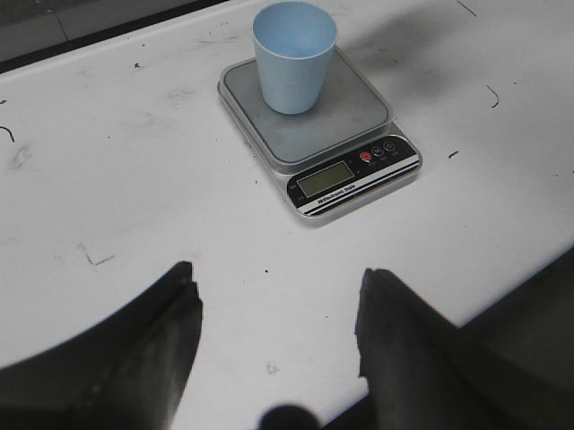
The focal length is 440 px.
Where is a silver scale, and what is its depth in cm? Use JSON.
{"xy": [334, 157], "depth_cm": 43.7}
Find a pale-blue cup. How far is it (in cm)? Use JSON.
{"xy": [293, 31], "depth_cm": 42.4}
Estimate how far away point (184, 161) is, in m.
0.453
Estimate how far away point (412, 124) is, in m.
0.495
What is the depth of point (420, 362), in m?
0.086
